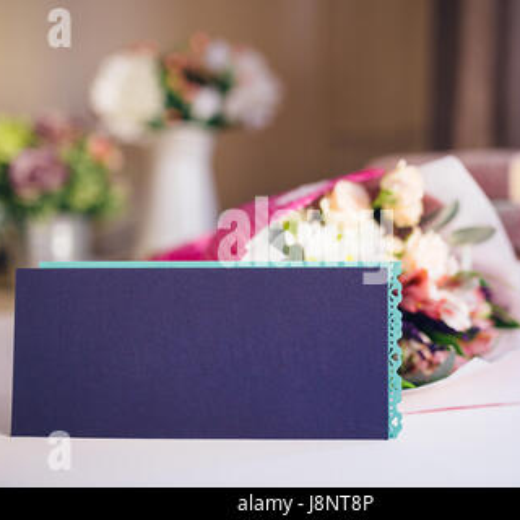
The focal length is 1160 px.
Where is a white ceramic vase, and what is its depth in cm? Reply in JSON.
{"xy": [177, 190], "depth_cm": 154.5}
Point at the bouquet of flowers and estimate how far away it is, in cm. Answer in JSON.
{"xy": [421, 252], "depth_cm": 81.8}
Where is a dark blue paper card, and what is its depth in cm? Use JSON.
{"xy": [207, 351], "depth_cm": 74.7}
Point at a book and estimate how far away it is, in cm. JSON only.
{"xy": [494, 169], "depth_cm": 104.9}
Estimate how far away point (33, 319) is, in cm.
74.9
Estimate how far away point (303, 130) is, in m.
1.876
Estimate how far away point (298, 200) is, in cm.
80.9
